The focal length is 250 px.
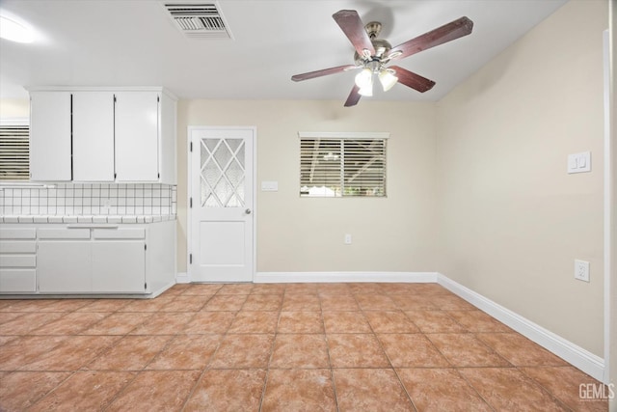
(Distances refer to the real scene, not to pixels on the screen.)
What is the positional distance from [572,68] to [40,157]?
5056mm

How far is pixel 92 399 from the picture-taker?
52.7 inches

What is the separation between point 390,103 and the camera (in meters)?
3.38

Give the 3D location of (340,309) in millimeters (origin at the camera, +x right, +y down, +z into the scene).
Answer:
(321, 1026, 2523)

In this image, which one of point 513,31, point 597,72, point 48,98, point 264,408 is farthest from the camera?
point 48,98

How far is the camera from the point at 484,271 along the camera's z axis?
2492 mm

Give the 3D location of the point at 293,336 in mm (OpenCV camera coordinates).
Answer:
(-117, 1018, 1984)

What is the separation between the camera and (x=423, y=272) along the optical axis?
3.39 meters

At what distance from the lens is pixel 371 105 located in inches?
133

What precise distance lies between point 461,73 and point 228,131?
2783mm

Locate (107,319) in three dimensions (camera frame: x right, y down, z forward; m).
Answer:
(-1.80, 1.02, 2.27)

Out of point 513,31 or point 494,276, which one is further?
point 494,276

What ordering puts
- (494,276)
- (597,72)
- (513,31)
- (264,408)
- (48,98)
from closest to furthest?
(264,408) → (597,72) → (513,31) → (494,276) → (48,98)

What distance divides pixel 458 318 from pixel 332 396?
1.55 meters

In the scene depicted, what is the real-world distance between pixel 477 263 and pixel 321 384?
206 centimetres

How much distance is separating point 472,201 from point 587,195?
3.59 feet

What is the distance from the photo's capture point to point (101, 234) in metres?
2.76

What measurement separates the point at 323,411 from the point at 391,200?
263 centimetres

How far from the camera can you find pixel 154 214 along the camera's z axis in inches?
127

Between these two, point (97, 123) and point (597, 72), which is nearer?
point (597, 72)

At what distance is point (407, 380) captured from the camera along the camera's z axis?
148cm

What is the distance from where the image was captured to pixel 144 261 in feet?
9.09

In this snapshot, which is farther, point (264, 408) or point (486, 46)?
point (486, 46)
